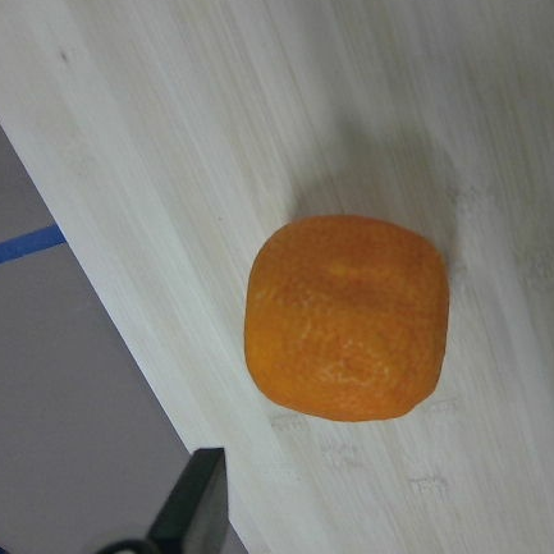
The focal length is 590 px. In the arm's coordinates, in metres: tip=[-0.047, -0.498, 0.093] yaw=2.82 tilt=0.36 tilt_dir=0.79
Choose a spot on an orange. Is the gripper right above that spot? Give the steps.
Orange: pixel (348, 292)
Going straight down, the gripper lands at: (411, 391)
Offset right in the image ≈ -0.021 m
Offset up in the image ≈ 0.030 m
Image right, in the arm's axes = (cos(yaw), sin(yaw)) = (cos(2.82), sin(2.82)) = (-0.949, 0.316)
Image up, in the arm's axes = (-sin(yaw), cos(yaw)) = (-0.316, -0.949)
Move = offset right × image right + offset up × image up = -0.021 × (-0.949, 0.316) + 0.030 × (-0.316, -0.949) = (0.010, -0.035) m
Goal = tip + move = (-0.047, -0.498) + (0.010, -0.035) = (-0.037, -0.533) m
Distance to move = √(0.010² + (-0.035)²) = 0.036 m
Lined up (within 0.02 m)? 0.036 ≥ 0.02, so no
